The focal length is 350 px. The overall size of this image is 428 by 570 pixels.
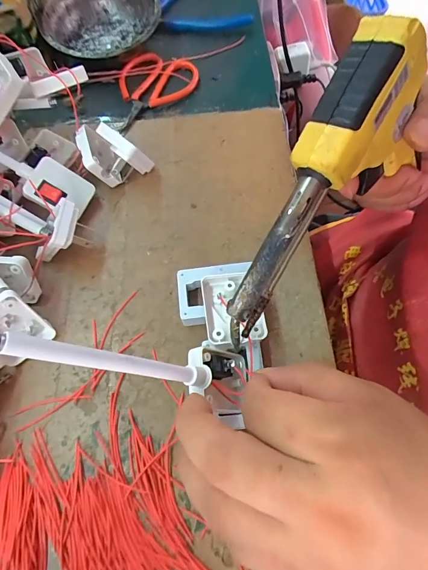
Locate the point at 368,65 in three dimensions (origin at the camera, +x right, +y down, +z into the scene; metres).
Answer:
(0.074, -0.105, 0.166)

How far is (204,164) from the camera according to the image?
0.325 metres

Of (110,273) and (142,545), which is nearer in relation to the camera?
(142,545)

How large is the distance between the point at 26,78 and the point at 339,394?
0.349m

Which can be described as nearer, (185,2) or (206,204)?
(206,204)

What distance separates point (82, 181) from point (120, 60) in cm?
17.2

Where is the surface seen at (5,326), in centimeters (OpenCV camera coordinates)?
(-14.3, 2.9, 23.8)

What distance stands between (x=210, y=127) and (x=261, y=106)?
6.0 cm

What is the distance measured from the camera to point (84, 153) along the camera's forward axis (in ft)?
0.953

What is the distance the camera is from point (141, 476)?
0.695 feet

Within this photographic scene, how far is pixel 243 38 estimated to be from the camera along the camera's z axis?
1.318ft

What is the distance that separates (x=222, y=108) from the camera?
0.356 m

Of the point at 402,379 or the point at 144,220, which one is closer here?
the point at 402,379

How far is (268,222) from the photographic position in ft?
0.971

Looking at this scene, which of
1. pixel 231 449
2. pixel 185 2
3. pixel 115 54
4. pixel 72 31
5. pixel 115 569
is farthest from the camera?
pixel 185 2

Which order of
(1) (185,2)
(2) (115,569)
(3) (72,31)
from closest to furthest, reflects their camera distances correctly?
(2) (115,569), (3) (72,31), (1) (185,2)

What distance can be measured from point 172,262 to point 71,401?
12.5cm

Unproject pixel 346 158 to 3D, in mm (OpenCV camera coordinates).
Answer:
(65, -62, 171)

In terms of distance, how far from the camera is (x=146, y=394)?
23.8 cm

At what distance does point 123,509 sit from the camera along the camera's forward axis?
20.5 centimetres

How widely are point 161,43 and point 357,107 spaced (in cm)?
33.8

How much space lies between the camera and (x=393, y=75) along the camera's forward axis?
0.167m

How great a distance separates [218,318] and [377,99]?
151 mm
